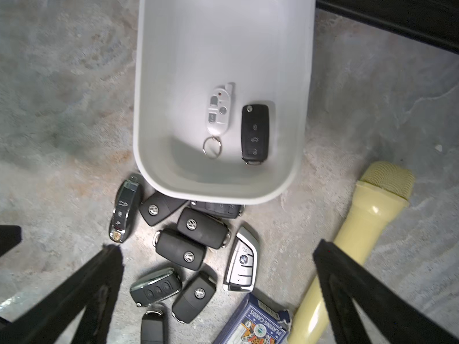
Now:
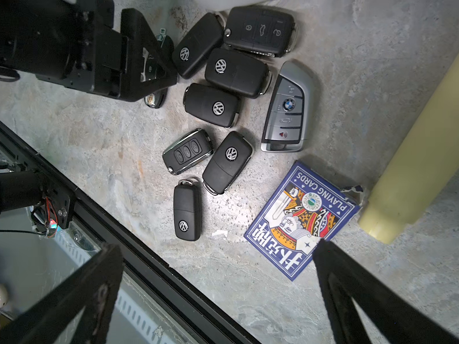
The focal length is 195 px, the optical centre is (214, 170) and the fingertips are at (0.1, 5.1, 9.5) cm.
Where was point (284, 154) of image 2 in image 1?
[240, 291]
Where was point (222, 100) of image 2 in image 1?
[192, 250]
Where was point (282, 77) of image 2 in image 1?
[238, 238]
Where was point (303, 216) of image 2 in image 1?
[254, 341]
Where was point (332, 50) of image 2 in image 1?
[269, 221]
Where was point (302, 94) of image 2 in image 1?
[252, 253]
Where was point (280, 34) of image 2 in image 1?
[234, 208]
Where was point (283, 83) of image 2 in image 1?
[240, 243]
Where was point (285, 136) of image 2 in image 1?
[241, 281]
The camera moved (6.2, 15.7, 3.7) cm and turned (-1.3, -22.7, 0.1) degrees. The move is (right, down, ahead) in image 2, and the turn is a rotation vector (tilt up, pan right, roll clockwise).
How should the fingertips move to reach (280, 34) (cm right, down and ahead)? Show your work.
In image 1: (234, 208)
Lens distortion: small
With the camera's turn undone = (234, 208) rotated by (1.3, 22.7, -0.1) degrees = (320, 208)
Shift in y = 208 - 34 = 174 px
Pixels from centre = 208 - 170 = 38 px
Depth = (focal length * move down - pixels from centre * move ahead) / shift = (195 * 15.7 - 38 * 3.7) / 174 = (3061.5 - 140.6) / 174 = 2920.9 / 174 = 16.8 cm
Right of the camera ≈ 5.6 cm
Down from the camera ≈ -10.9 cm
From the fingertips = (right, down, depth) - fingertips = (5.6, -10.9, 16.8) - (0.1, 5.1, 9.5) = (5.5, -16.0, 7.3) cm
Would the fingertips close on that exact spot? no
